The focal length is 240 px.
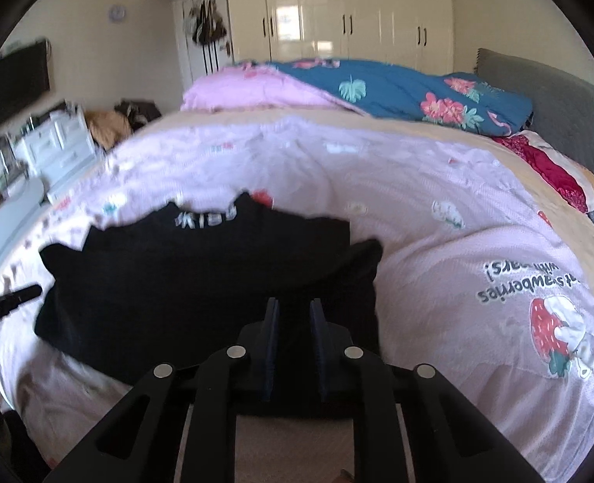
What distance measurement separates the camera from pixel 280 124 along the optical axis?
0.62 meters

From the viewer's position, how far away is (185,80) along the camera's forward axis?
254.5 cm

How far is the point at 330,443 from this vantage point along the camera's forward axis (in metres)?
0.12

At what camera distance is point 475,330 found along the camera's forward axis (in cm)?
17.4

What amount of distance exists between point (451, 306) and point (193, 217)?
339 millimetres

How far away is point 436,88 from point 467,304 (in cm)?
90.4

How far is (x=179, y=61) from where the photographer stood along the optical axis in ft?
7.58

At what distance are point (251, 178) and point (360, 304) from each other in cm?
29.7

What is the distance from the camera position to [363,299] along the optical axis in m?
0.20

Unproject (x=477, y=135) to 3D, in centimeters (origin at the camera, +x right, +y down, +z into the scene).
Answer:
(78.0, -46.3, 73.4)

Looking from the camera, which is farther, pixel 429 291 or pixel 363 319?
pixel 429 291

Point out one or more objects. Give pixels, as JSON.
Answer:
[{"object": "red blanket", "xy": [548, 166]}]

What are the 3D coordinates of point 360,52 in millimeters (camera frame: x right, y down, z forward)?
(660, -1957, 1826)

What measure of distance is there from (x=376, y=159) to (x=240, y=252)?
0.33 metres

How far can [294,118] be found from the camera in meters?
0.61

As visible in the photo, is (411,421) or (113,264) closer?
(411,421)

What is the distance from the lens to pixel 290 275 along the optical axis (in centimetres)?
22.6
